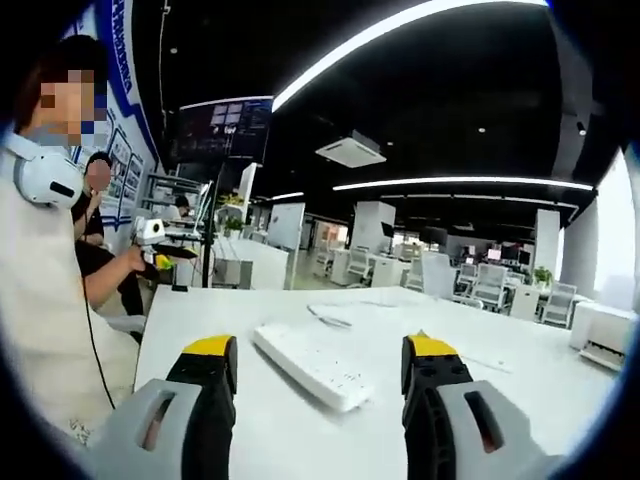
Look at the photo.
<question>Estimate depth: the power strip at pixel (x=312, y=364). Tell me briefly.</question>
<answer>The power strip at pixel (x=312, y=364) lies at roughly 25.9 centimeters from the camera.</answer>
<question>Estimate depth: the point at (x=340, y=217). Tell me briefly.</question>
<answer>The point at (x=340, y=217) lies at roughly 531.3 centimeters from the camera.</answer>
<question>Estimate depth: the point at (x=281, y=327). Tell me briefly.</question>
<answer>The point at (x=281, y=327) lies at roughly 37.4 centimeters from the camera.</answer>
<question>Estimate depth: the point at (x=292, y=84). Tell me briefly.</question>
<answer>The point at (x=292, y=84) lies at roughly 179.4 centimeters from the camera.</answer>
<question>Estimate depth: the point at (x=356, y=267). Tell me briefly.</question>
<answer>The point at (x=356, y=267) lies at roughly 418.9 centimeters from the camera.</answer>
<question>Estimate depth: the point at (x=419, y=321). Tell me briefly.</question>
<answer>The point at (x=419, y=321) lies at roughly 59.1 centimeters from the camera.</answer>
